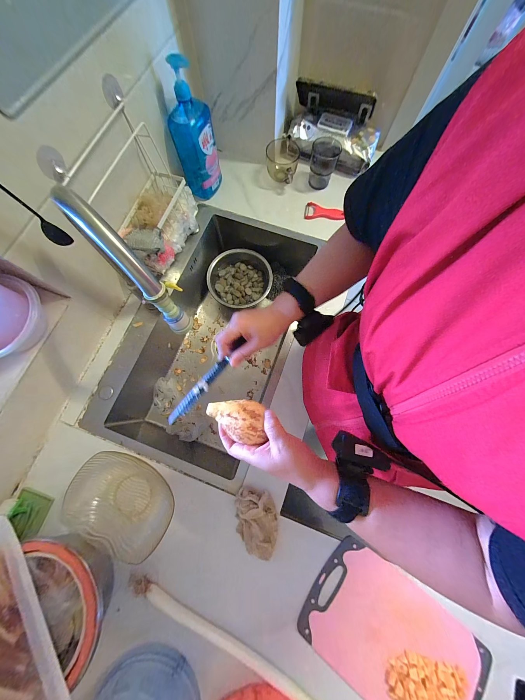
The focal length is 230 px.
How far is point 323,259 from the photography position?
14.57 inches

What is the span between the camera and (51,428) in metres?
0.566

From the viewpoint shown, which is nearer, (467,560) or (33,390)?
(467,560)

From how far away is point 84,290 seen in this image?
1.762 ft

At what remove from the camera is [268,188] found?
29.65 inches

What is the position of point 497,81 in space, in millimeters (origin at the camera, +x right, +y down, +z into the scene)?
(145, -165, 141)

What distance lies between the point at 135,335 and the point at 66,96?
24.15 inches

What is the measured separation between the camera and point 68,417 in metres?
0.576

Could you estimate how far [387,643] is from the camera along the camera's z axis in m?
0.461

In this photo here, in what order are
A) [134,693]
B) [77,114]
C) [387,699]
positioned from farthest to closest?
[77,114] → [387,699] → [134,693]

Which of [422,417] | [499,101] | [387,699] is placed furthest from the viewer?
[387,699]

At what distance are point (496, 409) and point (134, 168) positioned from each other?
0.806 meters

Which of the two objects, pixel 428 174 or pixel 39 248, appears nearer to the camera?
pixel 428 174

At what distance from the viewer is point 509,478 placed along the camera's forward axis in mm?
166

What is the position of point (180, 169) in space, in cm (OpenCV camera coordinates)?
(-23.7, -52.2, 66.1)

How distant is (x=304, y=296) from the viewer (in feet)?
1.248

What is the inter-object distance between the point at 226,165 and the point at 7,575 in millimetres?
1114

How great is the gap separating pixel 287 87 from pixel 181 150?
1.089 feet

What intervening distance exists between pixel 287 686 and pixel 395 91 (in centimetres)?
141.8

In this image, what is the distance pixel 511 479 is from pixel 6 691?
69.4 cm

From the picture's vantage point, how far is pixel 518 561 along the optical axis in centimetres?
21.3

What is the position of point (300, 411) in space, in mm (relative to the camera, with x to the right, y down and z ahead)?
(98, 160, 592)

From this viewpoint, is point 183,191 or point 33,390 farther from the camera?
point 183,191
